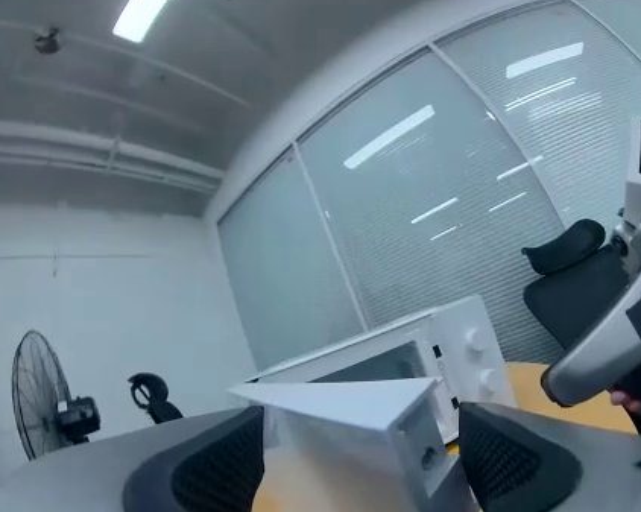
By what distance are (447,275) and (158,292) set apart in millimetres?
1997

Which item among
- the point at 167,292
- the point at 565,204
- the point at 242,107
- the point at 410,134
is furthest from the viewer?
the point at 242,107

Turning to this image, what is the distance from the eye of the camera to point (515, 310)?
72.6cm

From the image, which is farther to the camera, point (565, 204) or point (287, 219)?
point (287, 219)

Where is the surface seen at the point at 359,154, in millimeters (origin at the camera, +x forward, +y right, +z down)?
(1278, 206, -588)

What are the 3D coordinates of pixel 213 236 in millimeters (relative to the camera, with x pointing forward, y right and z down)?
(2147, -1003, -199)

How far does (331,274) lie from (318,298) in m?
0.176

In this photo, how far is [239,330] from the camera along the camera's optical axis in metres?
1.822

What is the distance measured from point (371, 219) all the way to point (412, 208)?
224 mm

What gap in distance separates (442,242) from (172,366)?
1885 millimetres

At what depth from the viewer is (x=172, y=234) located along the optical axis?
201.1 cm

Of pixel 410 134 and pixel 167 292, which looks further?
pixel 167 292

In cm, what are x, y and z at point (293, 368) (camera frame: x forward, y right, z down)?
(34.1, -4.7, 17.7)

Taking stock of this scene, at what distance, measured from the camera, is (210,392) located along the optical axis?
1459 millimetres

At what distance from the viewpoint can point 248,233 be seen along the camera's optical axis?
1835 mm

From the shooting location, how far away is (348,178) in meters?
1.305

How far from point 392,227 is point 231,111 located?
7.050 feet

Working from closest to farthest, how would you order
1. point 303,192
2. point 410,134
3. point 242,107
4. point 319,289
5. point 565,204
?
1. point 565,204
2. point 410,134
3. point 319,289
4. point 303,192
5. point 242,107

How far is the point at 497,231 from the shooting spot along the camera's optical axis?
81.3cm

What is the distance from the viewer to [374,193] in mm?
1197

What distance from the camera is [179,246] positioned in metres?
1.991

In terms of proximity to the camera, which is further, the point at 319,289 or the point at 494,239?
the point at 319,289

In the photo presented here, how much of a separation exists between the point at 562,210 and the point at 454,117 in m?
0.671
